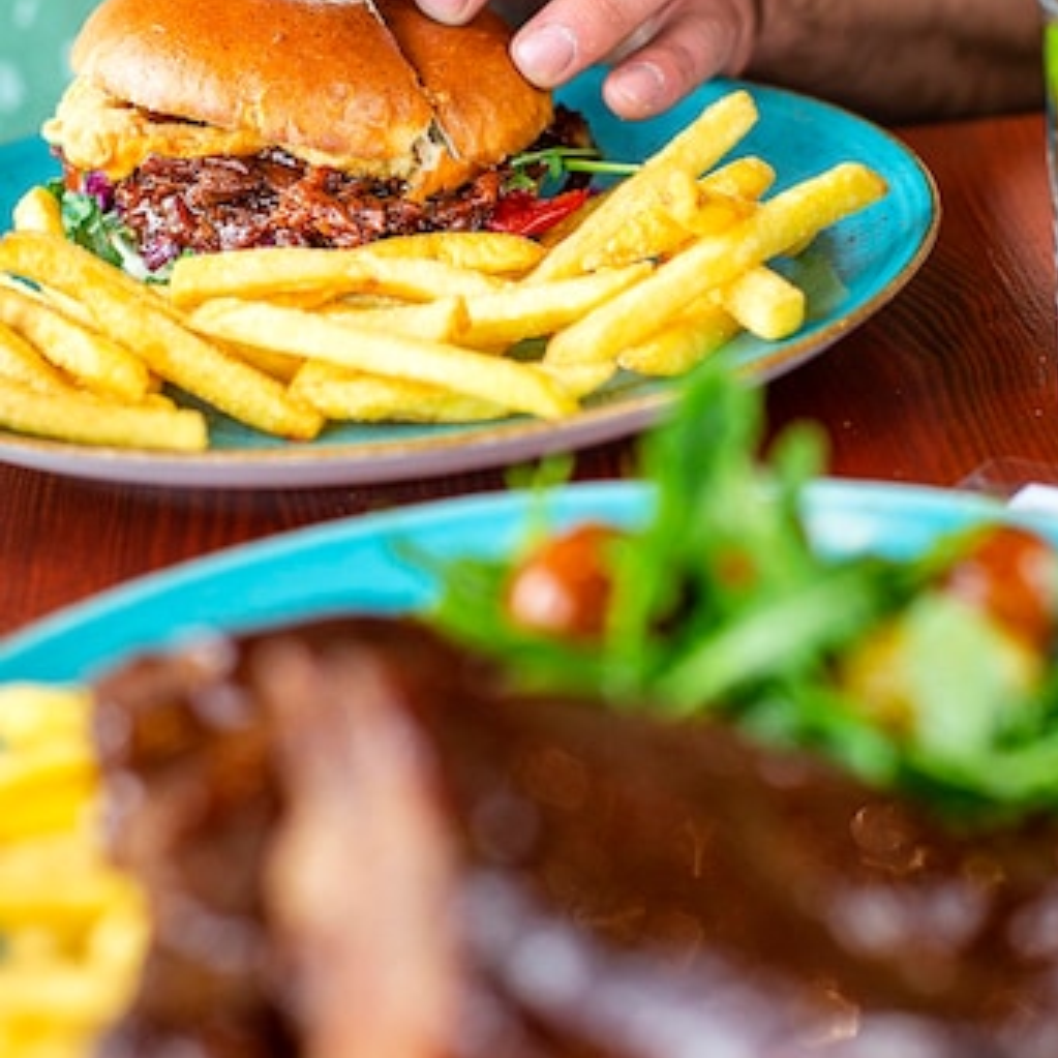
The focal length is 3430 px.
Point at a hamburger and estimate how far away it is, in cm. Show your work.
Location: (293, 119)
Endpoints: (57, 107), (584, 131)
Apparent span = sqrt((584 - 57)^2 + (131 - 107)^2) = 528 px
True span ≈ 13.4 cm
Distance = focal length * true span / apparent span = 3430 * 13.4 / 528 = 87.0 cm
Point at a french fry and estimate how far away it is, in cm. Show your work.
Location: (389, 355)
Endpoints: (197, 308), (572, 404)
Apparent span = sqrt((572 - 197)^2 + (404 - 308)^2) = 387 px
True span ≈ 8.1 cm
Distance = focal length * true span / apparent span = 3430 * 8.1 / 387 = 71.8 cm
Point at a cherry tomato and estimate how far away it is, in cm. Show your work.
Location: (1013, 584)
Endpoints: (975, 544), (1056, 640)
Apparent span = sqrt((1056 - 975)^2 + (640 - 544)^2) = 126 px
True span ≈ 2.0 cm
Distance = focal length * true span / apparent span = 3430 * 2.0 / 126 = 54.4 cm
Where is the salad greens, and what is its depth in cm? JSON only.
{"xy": [854, 634], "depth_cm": 52.5}
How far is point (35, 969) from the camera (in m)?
0.505
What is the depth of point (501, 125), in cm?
87.6
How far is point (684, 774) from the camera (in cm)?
48.6
